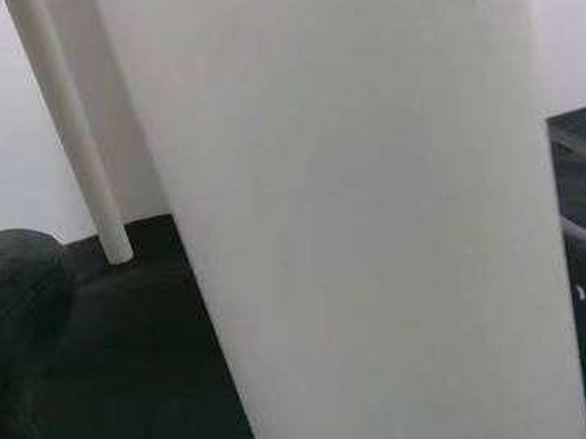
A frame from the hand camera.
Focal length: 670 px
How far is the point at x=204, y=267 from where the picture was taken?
6.2 centimetres
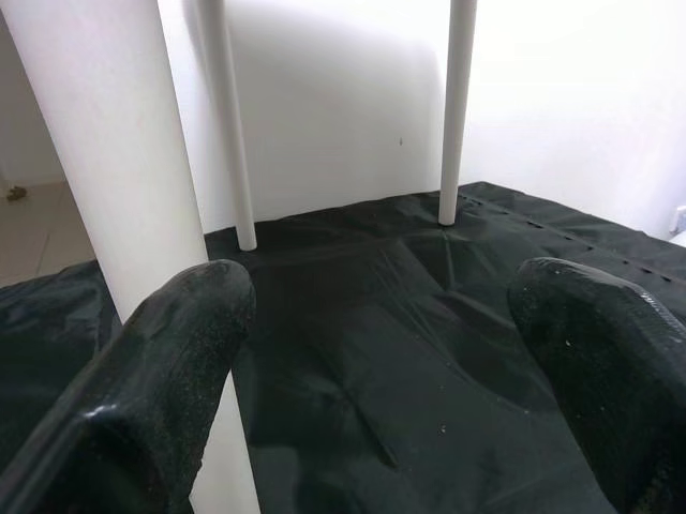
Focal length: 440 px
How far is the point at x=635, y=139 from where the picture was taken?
81.7 centimetres
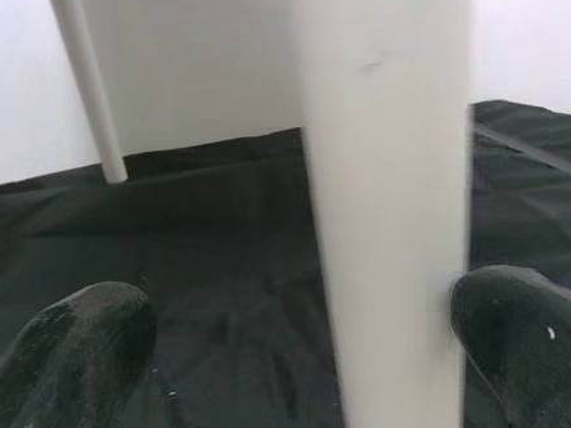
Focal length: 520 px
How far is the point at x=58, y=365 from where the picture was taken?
6.6 centimetres
